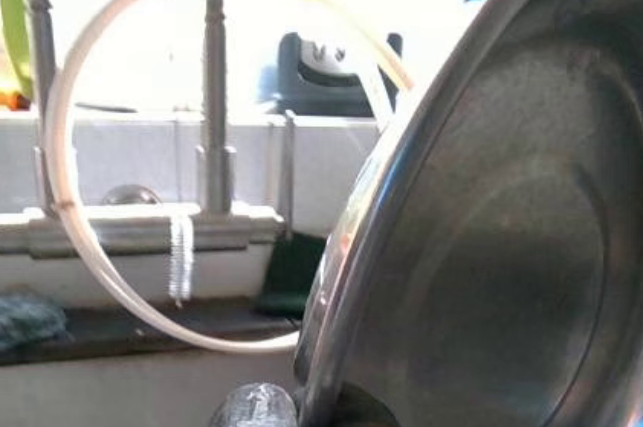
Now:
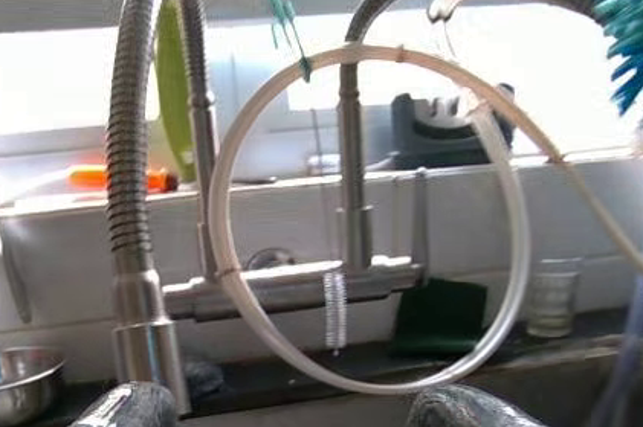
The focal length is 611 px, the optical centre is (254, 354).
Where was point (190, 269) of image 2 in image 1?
[29, 199]
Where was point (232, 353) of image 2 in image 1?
[84, 296]
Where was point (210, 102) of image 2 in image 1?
[49, 5]
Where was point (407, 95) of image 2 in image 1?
[294, 34]
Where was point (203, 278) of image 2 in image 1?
[40, 210]
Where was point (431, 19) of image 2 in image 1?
out of view
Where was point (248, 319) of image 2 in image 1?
[86, 260]
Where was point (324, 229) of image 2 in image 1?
[188, 170]
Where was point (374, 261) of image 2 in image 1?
[234, 208]
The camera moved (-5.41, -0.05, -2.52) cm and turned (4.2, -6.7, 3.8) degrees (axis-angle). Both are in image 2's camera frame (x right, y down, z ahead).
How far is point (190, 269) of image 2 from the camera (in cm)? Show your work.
In image 1: (29, 199)
Lens distortion: small
Without the rotation = (29, 199) rotated by (-4.2, 6.7, -3.8) degrees = (102, 263)
Parallax in x = 102 - 190 = -88 px
Pixels from centre = 102 - 254 = -152 px
Depth = (focal length * move right - pixels from centre * move ahead) / parallax = (611 * (-5.41) - (-152) * (-2.52)) / (-88) = (-3305.51 - 383.04) / (-88) = -3688.55 / (-88) = 41.9 cm
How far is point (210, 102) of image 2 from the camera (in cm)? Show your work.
In image 1: (49, 5)
Lens distortion: small
Without the rotation = (49, 5) rotated by (-4.2, 6.7, -3.8) degrees = (112, 83)
Parallax in x = 112 - 210 = -98 px
Pixels from centre = 112 - 254 = -142 px
Depth = (focal length * move right - pixels from centre * move ahead) / parallax = (611 * (-5.41) - (-142) * (-2.52)) / (-98) = (-3305.51 - 357.84) / (-98) = -3663.35 / (-98) = 37.4 cm
